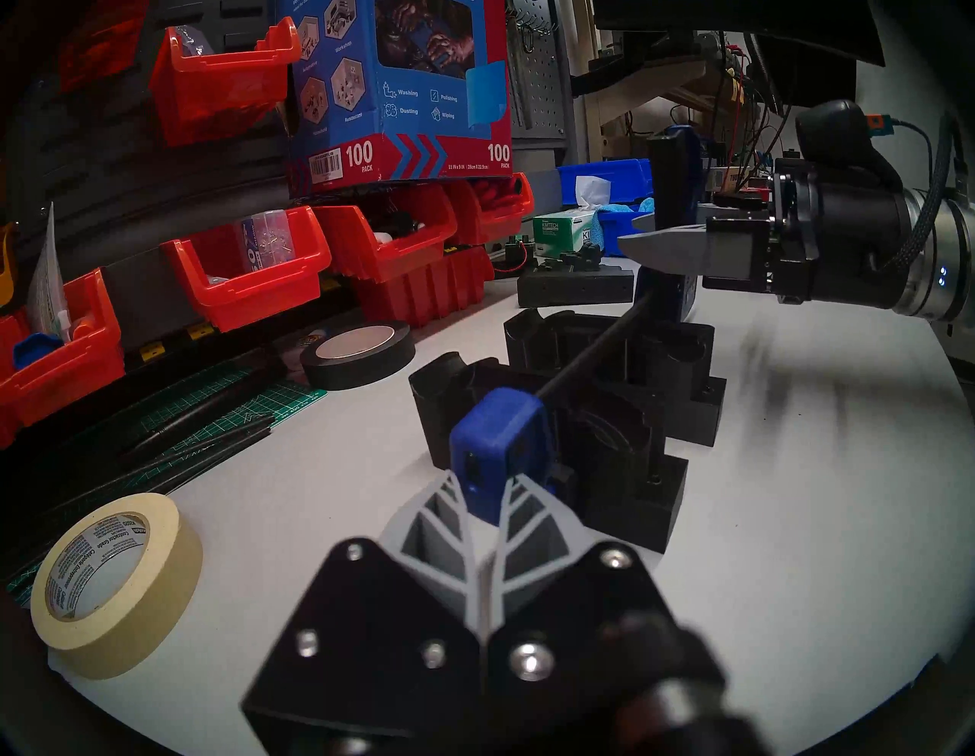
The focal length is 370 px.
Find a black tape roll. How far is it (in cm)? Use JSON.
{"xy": [360, 355], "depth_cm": 32.3}
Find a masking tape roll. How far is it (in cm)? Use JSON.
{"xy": [143, 586], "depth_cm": 12.7}
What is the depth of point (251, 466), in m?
0.241
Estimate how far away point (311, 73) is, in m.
0.278
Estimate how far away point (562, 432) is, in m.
0.144
